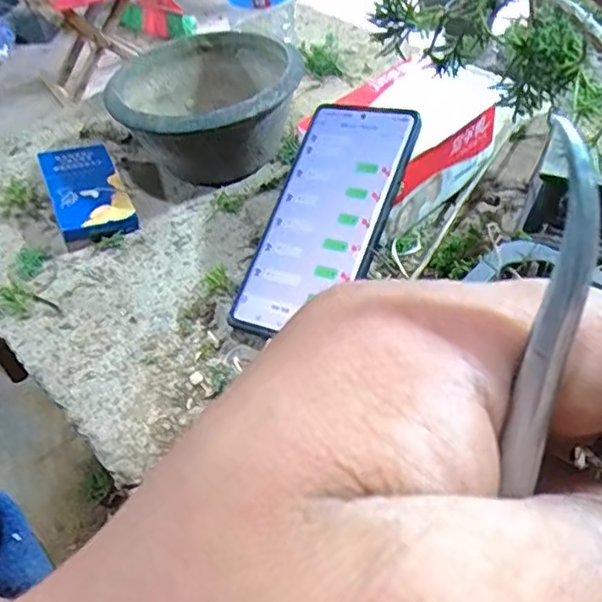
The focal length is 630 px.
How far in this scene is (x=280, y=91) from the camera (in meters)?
0.46

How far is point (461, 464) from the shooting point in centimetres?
7.9

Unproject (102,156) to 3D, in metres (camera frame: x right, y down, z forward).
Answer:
(-0.163, -0.118, 0.517)

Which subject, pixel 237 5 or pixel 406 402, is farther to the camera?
pixel 237 5

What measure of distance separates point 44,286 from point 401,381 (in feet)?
1.38

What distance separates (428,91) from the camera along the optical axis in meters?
0.45

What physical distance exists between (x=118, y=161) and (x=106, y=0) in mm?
1132

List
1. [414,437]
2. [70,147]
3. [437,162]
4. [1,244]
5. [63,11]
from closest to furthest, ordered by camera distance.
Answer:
[414,437] < [437,162] < [1,244] < [70,147] < [63,11]

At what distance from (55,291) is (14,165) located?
168 millimetres

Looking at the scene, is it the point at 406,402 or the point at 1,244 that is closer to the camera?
the point at 406,402

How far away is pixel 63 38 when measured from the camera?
1491 millimetres

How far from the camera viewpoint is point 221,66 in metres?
0.53

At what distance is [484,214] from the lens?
468 millimetres

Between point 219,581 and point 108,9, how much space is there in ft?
5.38

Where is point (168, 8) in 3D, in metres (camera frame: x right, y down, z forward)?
(-0.372, -0.820, 1.771)

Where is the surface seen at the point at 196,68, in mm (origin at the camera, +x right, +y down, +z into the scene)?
(-88, -196, 534)

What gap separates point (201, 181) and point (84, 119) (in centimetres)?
14.7

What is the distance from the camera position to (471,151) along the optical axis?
0.45 m

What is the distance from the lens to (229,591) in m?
0.06

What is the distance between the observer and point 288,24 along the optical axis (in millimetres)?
565

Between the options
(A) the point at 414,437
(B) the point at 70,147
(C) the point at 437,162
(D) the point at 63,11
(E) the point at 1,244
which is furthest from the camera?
(D) the point at 63,11

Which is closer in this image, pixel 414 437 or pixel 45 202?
pixel 414 437

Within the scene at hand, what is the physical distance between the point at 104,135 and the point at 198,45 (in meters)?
0.11
